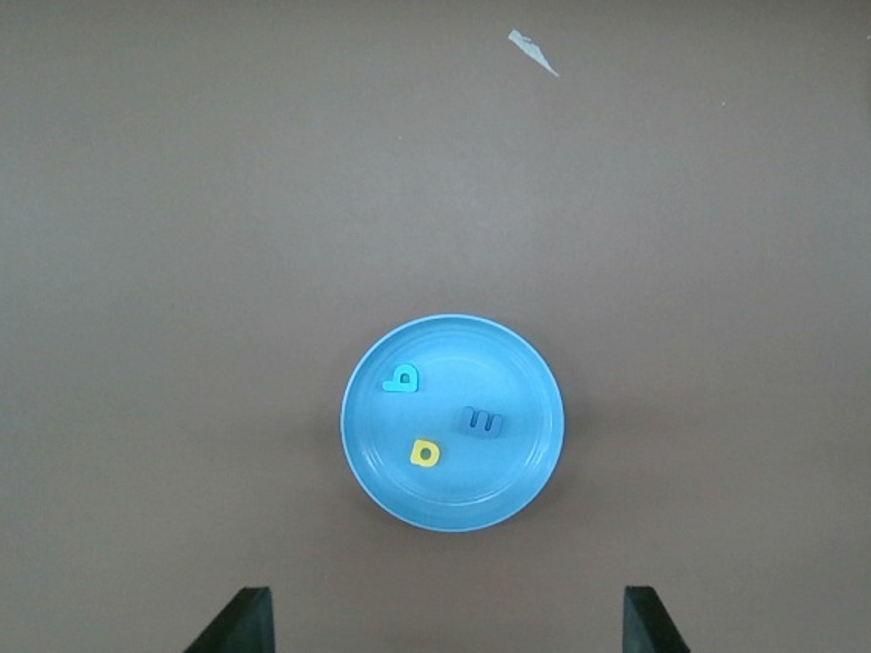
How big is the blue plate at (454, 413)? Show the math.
True size ~ 19.7 cm
Edge pixels: (341, 423), (563, 423)
Size in pixels = 563 - 341 = 222 px
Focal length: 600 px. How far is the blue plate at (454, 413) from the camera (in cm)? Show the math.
Distance = focal length * true size / size in pixels = 600 * 19.7 / 222 = 53.2 cm
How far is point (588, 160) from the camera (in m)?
0.525
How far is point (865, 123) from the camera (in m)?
0.528
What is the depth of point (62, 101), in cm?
50.4
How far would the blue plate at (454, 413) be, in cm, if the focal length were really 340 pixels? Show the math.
Distance = focal length * true size / size in pixels = 340 * 19.7 / 222 = 30.2 cm
